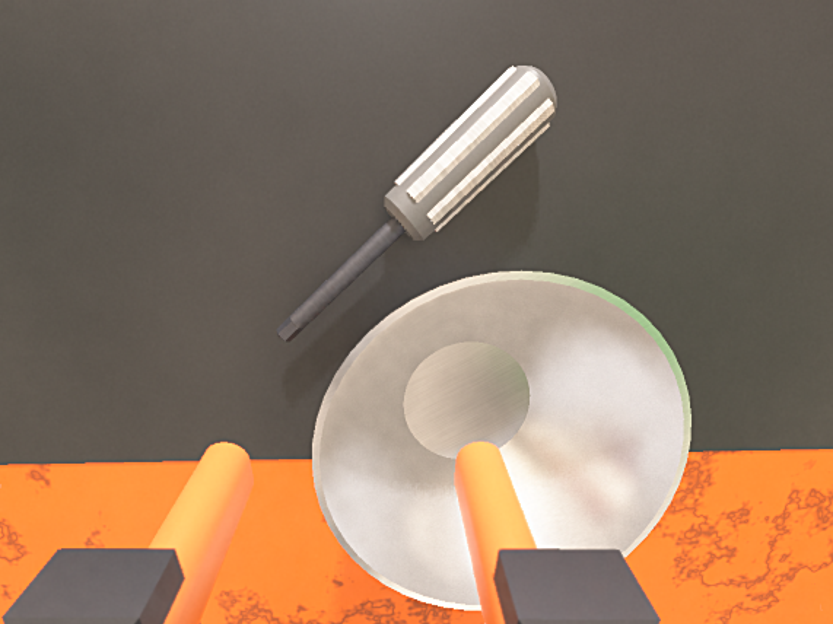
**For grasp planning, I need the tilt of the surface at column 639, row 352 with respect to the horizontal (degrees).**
67

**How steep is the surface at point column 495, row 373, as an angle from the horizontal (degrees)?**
0

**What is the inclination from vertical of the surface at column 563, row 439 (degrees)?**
39

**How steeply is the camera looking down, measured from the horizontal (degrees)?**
77

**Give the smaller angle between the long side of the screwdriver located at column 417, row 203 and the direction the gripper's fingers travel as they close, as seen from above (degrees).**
42

